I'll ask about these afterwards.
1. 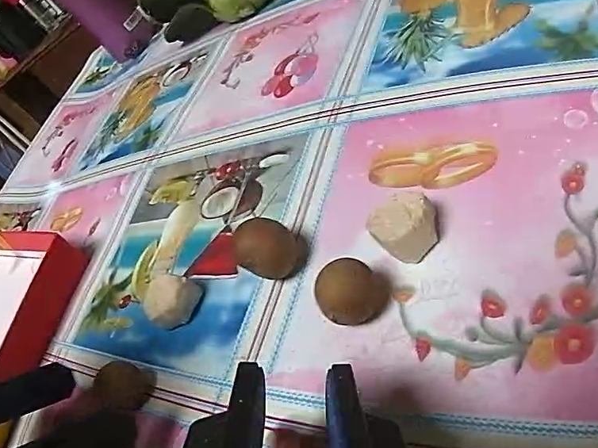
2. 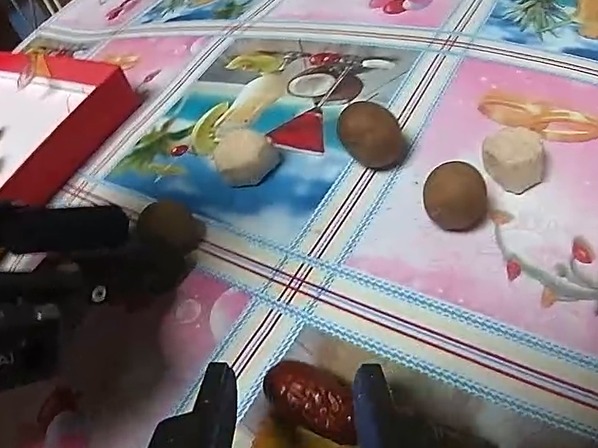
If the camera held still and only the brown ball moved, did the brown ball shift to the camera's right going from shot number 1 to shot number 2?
yes
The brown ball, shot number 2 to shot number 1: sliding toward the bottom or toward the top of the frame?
toward the bottom
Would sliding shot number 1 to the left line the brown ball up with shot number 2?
no
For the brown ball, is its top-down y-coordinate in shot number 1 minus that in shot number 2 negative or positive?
positive
